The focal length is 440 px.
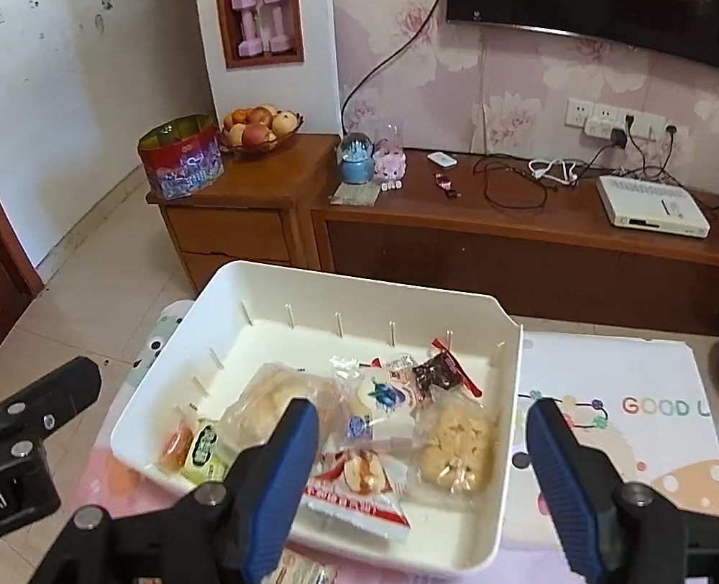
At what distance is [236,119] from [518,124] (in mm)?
885

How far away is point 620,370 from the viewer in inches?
15.99

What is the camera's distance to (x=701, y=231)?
0.966 m

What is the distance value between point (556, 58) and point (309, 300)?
3.702ft

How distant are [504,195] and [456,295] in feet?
2.988

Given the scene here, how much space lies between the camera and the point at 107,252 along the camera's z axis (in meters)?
1.878

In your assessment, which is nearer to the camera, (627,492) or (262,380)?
(627,492)

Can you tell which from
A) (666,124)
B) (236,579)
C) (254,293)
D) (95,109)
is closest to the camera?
(236,579)

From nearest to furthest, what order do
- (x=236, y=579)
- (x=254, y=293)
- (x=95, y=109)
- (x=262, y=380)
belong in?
(x=236, y=579), (x=262, y=380), (x=254, y=293), (x=95, y=109)

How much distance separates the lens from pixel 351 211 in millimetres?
1213

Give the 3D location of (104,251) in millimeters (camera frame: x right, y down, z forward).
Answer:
(-1256, -194, 1891)

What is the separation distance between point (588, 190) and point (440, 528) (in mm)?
1192

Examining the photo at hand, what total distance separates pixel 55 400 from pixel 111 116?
8.249 feet

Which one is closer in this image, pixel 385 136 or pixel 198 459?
pixel 198 459

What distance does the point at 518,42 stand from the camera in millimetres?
1088

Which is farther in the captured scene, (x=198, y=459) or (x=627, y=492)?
(x=198, y=459)

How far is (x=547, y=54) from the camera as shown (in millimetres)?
1086

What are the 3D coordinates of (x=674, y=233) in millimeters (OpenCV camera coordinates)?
(878, -169, 999)

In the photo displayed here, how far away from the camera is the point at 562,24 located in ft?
3.157

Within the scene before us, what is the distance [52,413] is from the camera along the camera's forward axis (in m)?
0.119

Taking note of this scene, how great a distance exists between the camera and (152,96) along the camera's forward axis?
7.539ft

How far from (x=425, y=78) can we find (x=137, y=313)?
132.5cm

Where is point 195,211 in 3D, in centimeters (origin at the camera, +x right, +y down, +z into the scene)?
(-47.4, -22.7, 118.5)
